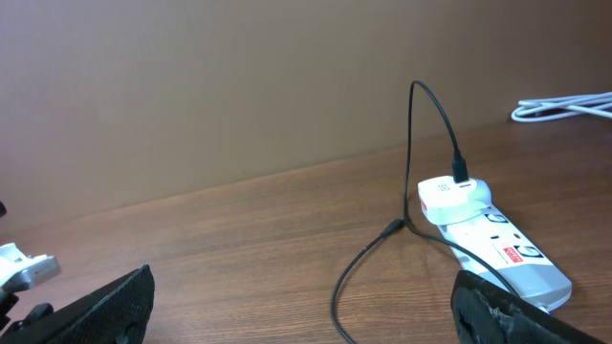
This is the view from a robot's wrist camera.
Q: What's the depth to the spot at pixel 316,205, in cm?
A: I'd estimate 49.3 cm.
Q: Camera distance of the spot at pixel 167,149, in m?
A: That's 0.652 m.
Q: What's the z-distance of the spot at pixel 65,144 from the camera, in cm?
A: Close to 66.4 cm.
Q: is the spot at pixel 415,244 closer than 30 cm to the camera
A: no
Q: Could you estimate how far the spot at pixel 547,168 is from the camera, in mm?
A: Around 416 mm.
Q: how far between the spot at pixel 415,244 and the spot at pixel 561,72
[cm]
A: approx 43.5 cm
